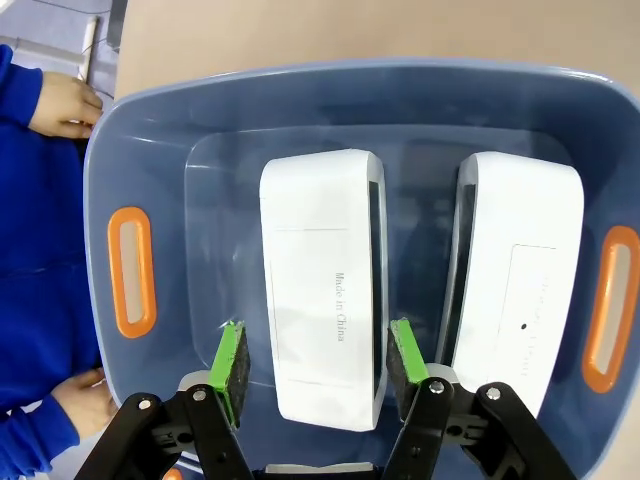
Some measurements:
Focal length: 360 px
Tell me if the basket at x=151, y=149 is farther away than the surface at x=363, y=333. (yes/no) yes
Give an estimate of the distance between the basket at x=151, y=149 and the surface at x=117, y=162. 3 cm
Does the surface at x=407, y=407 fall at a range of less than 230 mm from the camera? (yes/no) yes
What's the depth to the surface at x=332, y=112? 18 cm
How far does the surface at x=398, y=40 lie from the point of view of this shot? 20 cm
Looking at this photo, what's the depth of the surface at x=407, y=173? 21 cm
